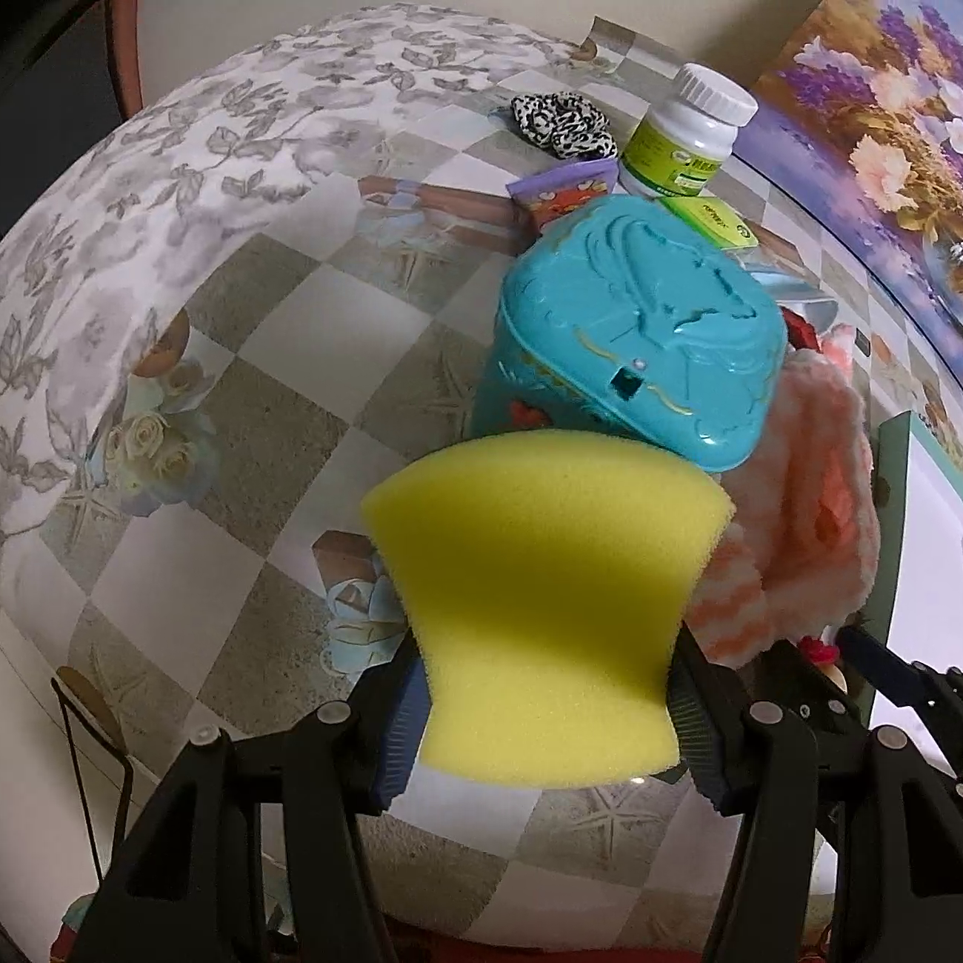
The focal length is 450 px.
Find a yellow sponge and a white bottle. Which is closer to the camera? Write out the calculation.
Yellow sponge: pixel (544, 560), depth ≈ 8.8 cm
White bottle: pixel (684, 138), depth ≈ 18.9 cm
Depths: 8.8 < 18.9
Closer: yellow sponge
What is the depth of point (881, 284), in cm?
34.1
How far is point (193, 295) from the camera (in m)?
0.151
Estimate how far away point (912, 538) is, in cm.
25.2
